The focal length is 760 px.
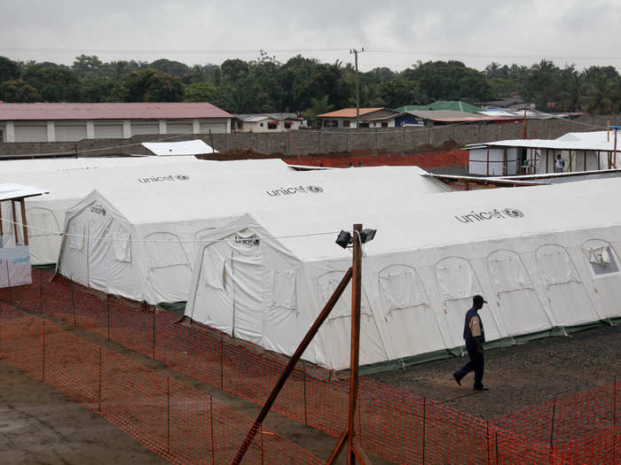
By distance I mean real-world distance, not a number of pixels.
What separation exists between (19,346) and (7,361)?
1052mm

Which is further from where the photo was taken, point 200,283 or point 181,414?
point 200,283

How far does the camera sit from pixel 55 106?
6050 cm

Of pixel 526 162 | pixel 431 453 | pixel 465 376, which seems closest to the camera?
pixel 431 453

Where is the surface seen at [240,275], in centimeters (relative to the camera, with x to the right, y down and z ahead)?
(-145, 89, 1578)

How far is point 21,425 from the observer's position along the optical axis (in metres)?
11.5

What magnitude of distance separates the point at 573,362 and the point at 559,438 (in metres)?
3.94

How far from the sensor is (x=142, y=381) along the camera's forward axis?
44.0ft

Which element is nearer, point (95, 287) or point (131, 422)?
point (131, 422)

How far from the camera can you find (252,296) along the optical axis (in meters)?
15.4

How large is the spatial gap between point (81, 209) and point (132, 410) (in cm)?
1060

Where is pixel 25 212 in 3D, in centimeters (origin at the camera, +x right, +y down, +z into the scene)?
(-876, -63, 2333)

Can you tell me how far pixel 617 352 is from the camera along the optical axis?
14750 mm

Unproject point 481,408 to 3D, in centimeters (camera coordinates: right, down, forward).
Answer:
(267, 276, 1188)

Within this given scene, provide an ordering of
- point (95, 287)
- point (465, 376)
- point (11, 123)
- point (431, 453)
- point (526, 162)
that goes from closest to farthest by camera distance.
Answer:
point (431, 453), point (465, 376), point (95, 287), point (526, 162), point (11, 123)

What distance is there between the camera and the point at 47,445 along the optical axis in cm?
1074

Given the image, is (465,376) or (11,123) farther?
(11,123)

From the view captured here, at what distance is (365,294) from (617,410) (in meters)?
4.81

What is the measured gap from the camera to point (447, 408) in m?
11.8

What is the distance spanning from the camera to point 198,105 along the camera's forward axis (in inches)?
2598

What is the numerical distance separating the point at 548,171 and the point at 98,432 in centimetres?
3758

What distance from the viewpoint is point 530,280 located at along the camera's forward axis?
1598 cm

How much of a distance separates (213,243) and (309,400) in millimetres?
5384
